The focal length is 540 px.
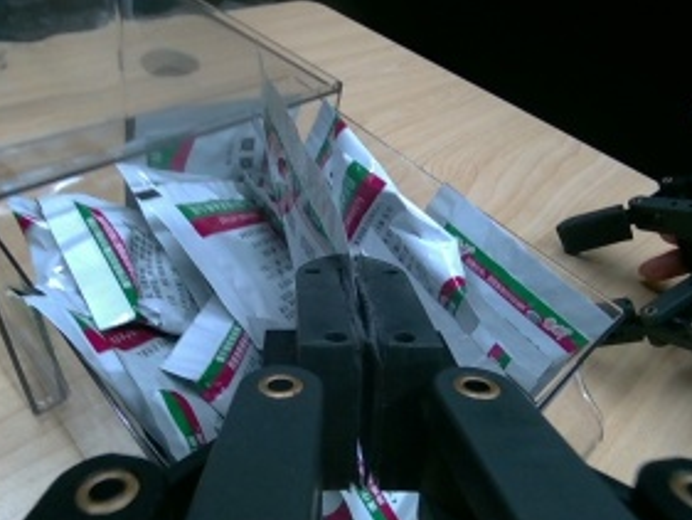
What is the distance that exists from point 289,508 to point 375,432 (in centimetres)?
3.2

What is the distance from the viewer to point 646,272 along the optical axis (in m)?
0.34

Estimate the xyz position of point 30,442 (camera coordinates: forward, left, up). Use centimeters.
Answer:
(19.8, 12.5, -7.2)

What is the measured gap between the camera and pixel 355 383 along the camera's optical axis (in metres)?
0.08

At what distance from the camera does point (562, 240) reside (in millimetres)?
361

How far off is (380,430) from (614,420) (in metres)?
0.24

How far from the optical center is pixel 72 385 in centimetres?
16.1

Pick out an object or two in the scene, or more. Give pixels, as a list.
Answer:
- thin sachet (299, 181)

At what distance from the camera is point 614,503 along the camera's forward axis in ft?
0.18

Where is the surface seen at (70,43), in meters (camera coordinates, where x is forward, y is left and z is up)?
(0.311, 0.168, 0.132)

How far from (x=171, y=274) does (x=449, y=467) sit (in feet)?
0.41

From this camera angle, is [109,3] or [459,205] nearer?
[459,205]

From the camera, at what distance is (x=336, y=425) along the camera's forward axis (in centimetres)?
8.0

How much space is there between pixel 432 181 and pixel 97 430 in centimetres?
14.5

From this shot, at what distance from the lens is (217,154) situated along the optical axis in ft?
0.73

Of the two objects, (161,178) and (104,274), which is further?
(161,178)

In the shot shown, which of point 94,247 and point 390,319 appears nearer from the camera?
point 390,319

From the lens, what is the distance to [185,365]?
128 millimetres
